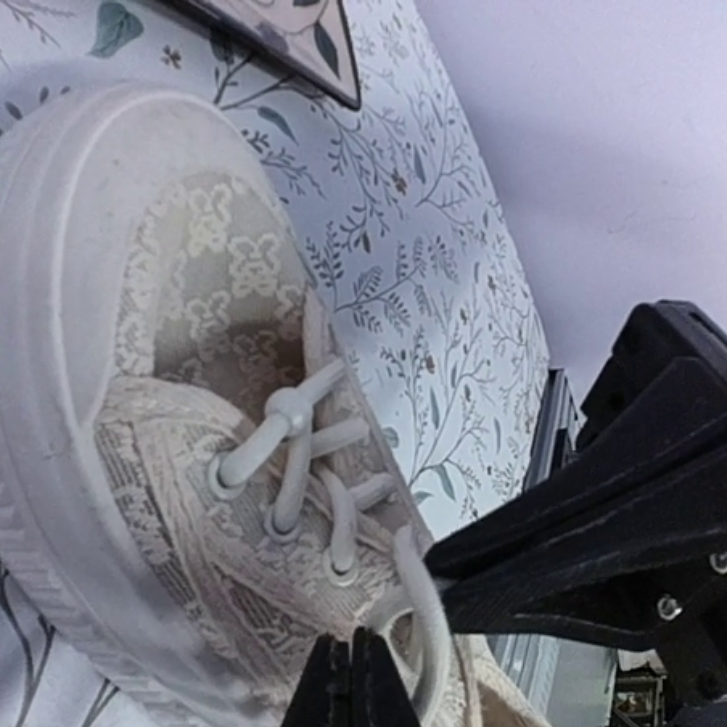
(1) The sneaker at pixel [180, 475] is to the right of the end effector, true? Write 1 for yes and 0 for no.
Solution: 0
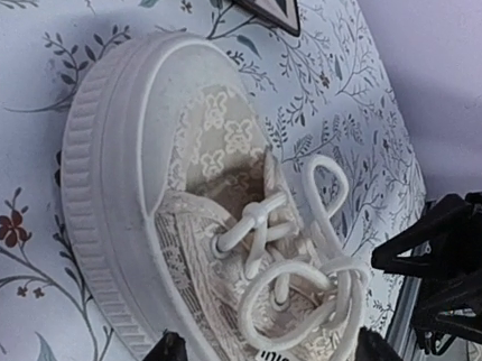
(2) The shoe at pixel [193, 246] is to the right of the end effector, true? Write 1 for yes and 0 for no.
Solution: 0
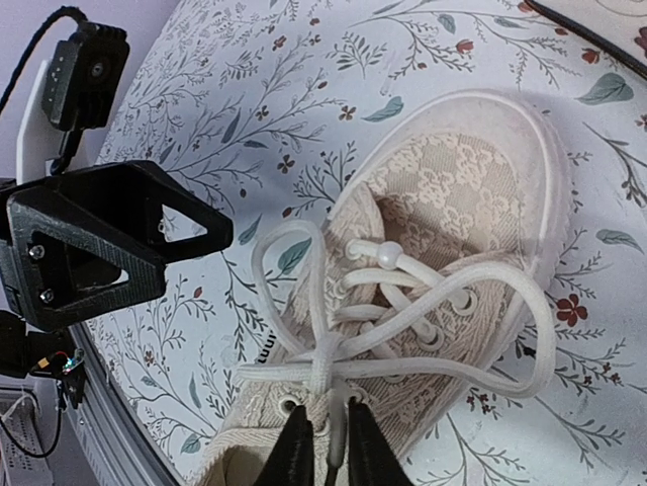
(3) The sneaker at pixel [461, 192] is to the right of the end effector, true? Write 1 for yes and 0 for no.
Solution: 1
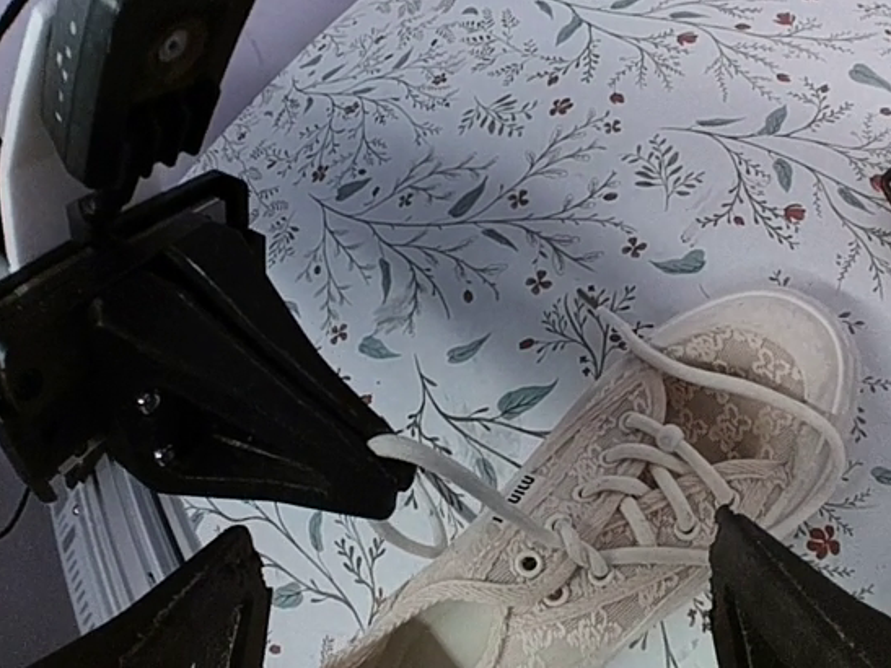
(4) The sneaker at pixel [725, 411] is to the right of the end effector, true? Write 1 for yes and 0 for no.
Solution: 1
